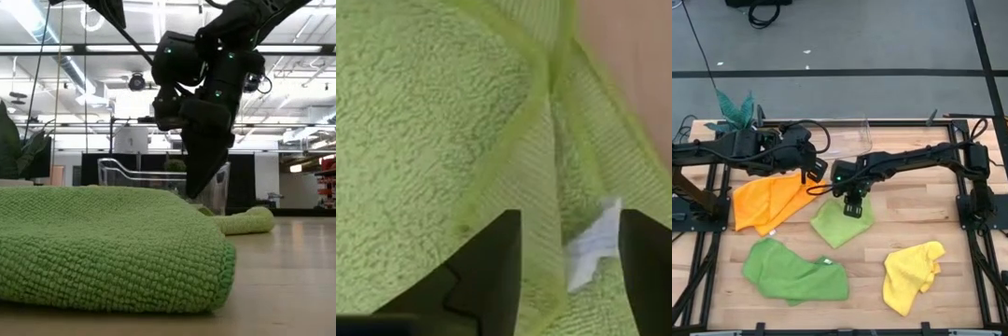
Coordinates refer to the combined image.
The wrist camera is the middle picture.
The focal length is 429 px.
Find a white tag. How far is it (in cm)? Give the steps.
Position in the image: (594, 246)
Edges: (580, 233), (609, 257)
Span in the image = √((609 − 580)² + (257 − 233)²) = 38 px
Physical span ≈ 1.2 cm
Distance = focal length × physical span ÷ span in the image = 429 × 1.2 ÷ 38 = 13.5 cm
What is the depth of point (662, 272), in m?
0.080
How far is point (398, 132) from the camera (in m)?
0.147
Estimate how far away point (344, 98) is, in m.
0.148
